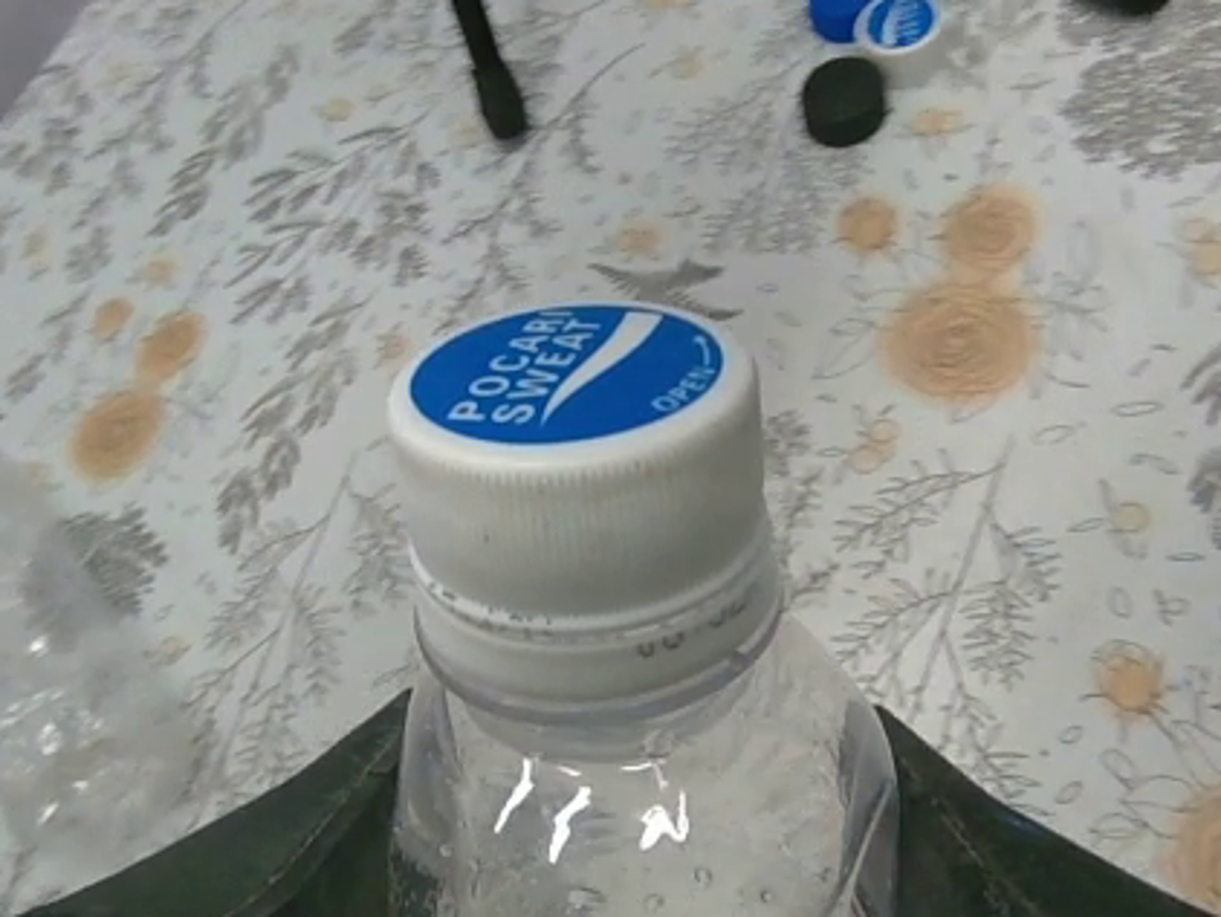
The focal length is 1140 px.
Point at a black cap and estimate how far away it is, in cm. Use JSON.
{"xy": [843, 102], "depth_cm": 38.3}
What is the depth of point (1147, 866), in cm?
28.3
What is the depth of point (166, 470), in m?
0.42
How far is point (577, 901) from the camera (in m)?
0.09
